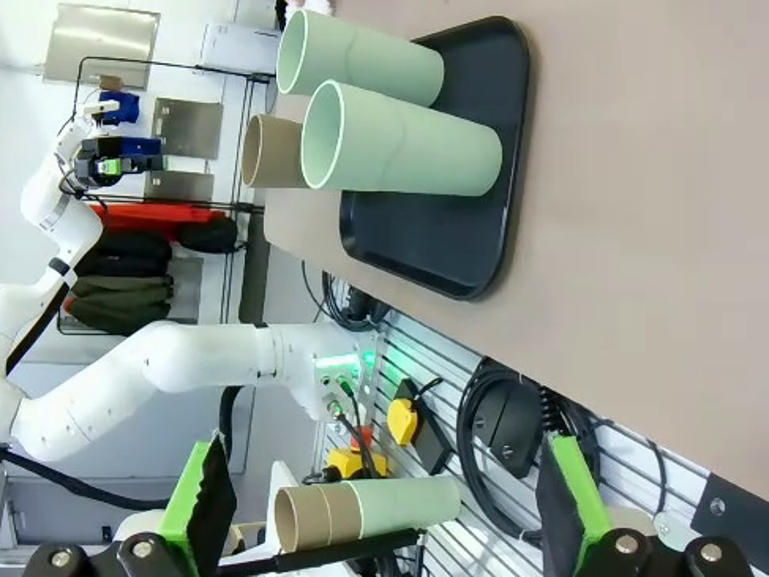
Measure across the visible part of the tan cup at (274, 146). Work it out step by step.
Actual size ≈ 7.9 cm
Edges: (274, 117), (274, 187)
Size in the image = 187 - 117 = 70 px
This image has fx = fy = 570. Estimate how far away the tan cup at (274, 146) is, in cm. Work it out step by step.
Distance from the camera = focal length × actual size / size in the image = 570 × 7.9 / 70 = 64.3 cm
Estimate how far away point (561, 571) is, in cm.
10.2
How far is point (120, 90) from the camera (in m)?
3.774
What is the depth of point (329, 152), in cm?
48.0
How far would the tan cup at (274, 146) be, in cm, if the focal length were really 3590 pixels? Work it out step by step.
Distance from the camera = focal length × actual size / size in the image = 3590 × 7.9 / 70 = 405.2 cm
